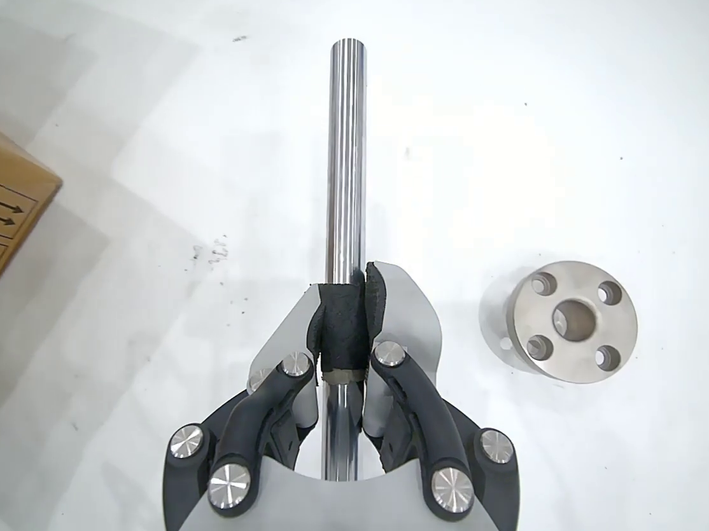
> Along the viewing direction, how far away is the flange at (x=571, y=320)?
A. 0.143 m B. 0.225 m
A.
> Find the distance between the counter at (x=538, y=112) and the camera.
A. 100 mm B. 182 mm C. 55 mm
B.
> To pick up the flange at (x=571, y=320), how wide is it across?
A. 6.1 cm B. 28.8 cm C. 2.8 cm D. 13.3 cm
A.
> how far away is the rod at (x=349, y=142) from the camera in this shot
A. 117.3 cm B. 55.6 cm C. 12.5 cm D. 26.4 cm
C.
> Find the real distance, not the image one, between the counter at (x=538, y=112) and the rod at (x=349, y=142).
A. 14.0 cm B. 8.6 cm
A.
